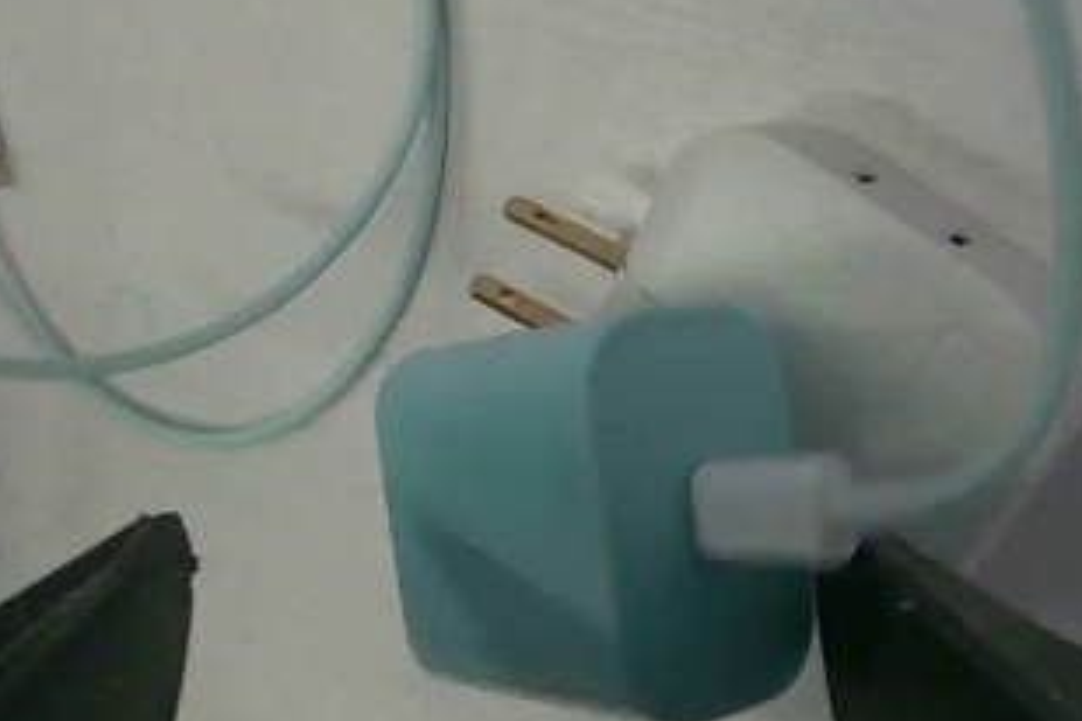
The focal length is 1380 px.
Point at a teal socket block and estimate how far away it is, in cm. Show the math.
Location: (537, 453)
Opposite edges: (573, 327), (616, 707)
Size in the image = √((616 − 573)² + (707 − 327)²) = 382 px
Physical size ≈ 3.9 cm
Depth = focal length × physical size / size in the image = 1380 × 3.9 / 382 = 14.1 cm
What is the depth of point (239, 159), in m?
0.228
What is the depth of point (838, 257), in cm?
15.3
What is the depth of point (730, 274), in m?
0.161
